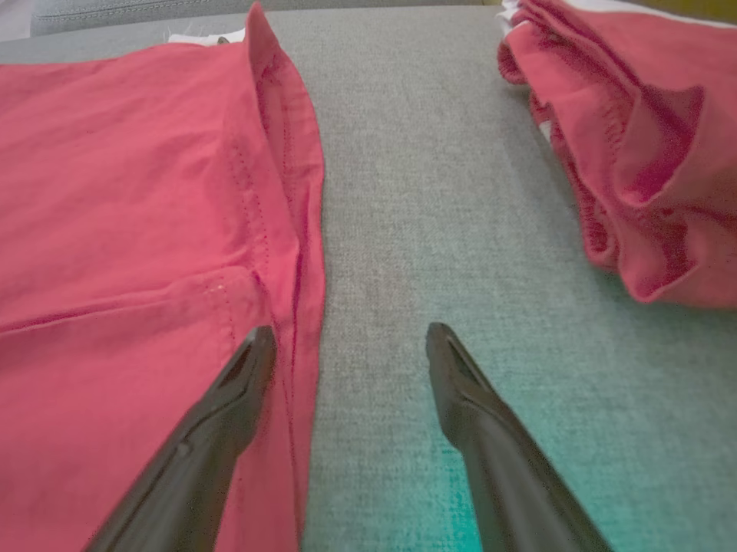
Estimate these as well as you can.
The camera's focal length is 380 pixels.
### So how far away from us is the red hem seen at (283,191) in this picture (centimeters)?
I'd say 13.8 centimeters.

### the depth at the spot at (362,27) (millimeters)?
Roughly 244 millimeters from the viewpoint.

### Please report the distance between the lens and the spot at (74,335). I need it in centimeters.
Roughly 10.6 centimeters.

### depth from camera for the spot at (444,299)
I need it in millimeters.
Estimated at 119 millimeters.

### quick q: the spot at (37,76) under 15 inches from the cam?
Yes

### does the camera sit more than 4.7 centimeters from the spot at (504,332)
Yes

